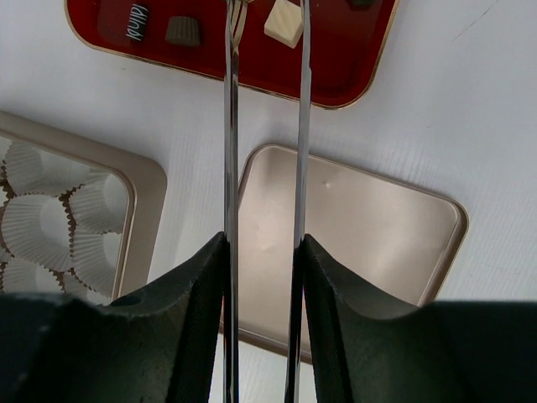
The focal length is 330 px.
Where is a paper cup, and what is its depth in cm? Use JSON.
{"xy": [36, 222], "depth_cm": 30.3}
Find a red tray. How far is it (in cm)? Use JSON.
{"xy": [349, 35], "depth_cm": 24.1}
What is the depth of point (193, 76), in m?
0.263
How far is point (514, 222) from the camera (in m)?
0.260
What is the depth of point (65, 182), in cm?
27.8
